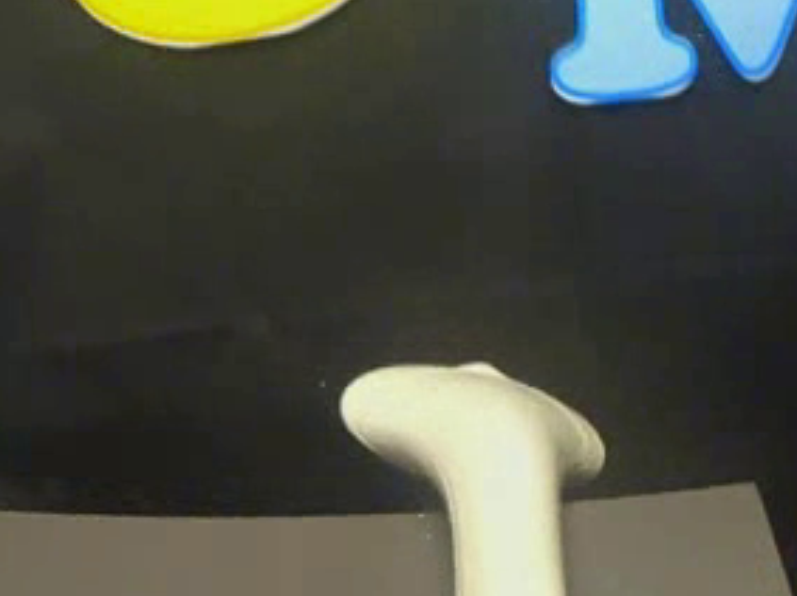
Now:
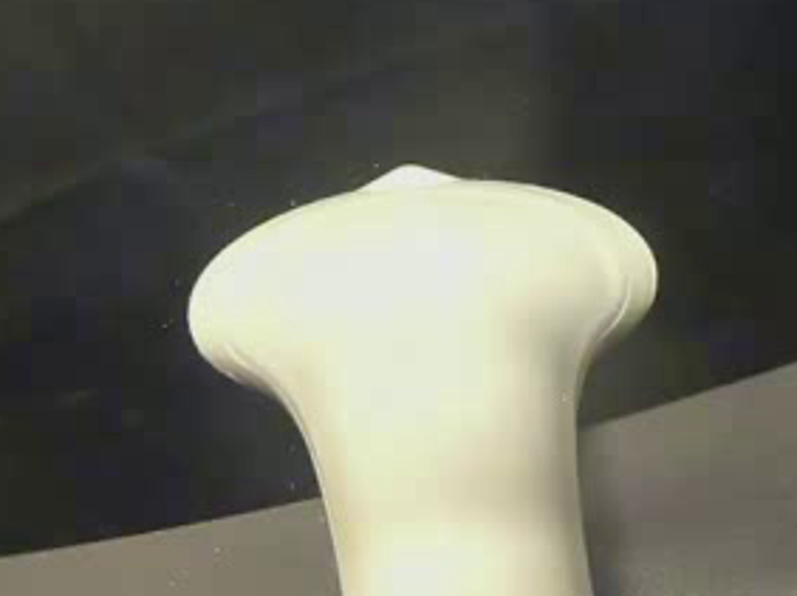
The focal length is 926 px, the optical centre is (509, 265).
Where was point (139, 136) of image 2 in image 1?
[262, 300]
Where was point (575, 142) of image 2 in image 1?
[592, 377]
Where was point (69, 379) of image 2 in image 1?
[134, 476]
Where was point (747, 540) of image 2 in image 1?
[609, 560]
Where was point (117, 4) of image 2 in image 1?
[278, 197]
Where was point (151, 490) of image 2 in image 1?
hidden
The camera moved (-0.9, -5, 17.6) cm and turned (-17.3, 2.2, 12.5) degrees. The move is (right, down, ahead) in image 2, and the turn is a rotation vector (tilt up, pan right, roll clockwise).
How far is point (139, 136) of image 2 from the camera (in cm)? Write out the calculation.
Match in image 1: (262, 300)
Lens distortion: too large to triangulate
Estimated depth ≈ 59.1 cm
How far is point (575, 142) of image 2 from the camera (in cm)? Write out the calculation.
Match in image 1: (592, 377)
Lens distortion: too large to triangulate
Estimated depth ≈ 68.8 cm
